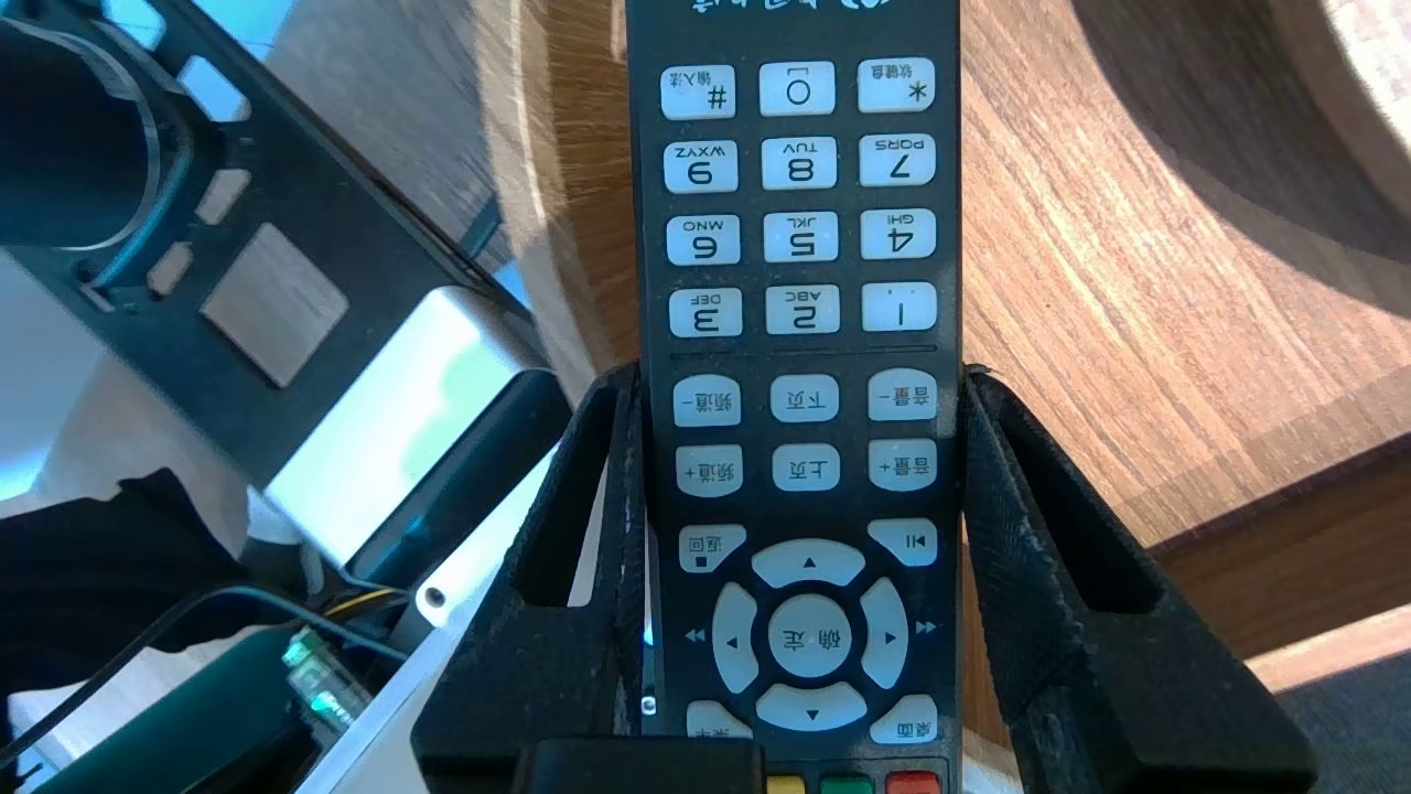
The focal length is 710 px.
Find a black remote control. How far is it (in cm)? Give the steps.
Pixel: (796, 92)
Edges: (647, 397), (957, 395)
Span in the image = sqrt((957 - 647)**2 + (397 - 395)**2) = 310 px
Real span ~ 4.3 cm
Depth = focal length * real span / span in the image = 710 * 4.3 / 310 = 9.8 cm
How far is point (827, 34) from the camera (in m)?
0.094
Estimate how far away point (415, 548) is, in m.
0.334
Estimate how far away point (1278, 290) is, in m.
0.226
